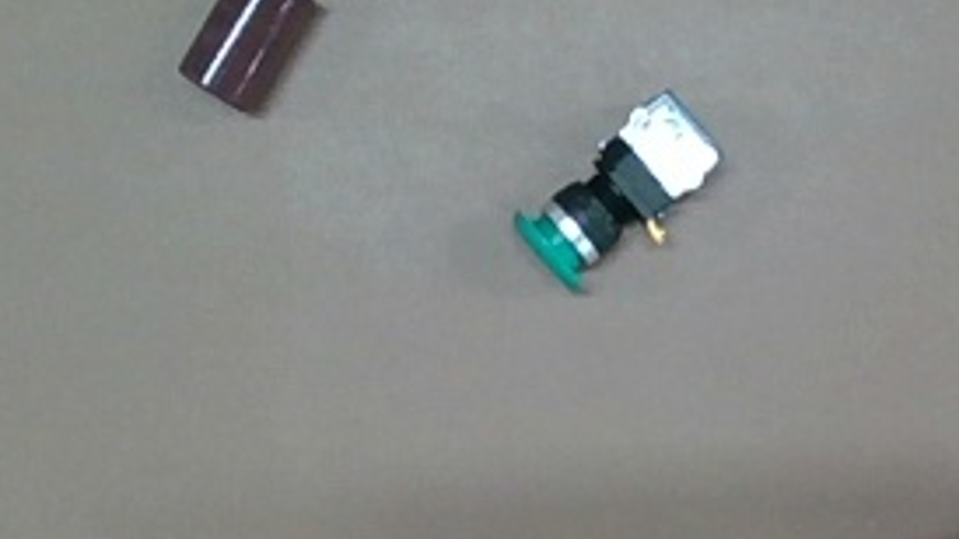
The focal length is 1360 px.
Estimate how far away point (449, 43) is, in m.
0.526
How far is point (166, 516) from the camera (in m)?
0.553
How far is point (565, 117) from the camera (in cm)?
53.1
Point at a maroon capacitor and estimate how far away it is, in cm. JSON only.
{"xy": [239, 54], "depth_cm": 50.4}
